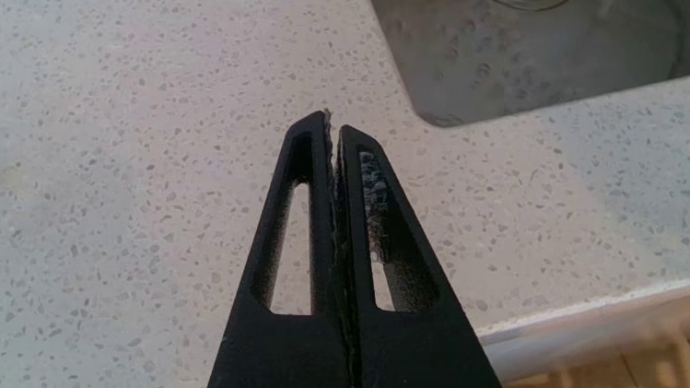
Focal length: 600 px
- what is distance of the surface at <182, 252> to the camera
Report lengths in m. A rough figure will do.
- Depth: 0.28 metres.
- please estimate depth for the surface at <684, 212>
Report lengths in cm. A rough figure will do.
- About 30 centimetres from the camera.
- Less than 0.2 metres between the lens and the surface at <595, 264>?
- No
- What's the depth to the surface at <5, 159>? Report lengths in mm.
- 288 millimetres from the camera.
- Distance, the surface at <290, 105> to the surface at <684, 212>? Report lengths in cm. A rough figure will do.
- Looks like 19 centimetres.
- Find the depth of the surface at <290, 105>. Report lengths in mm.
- About 313 millimetres.
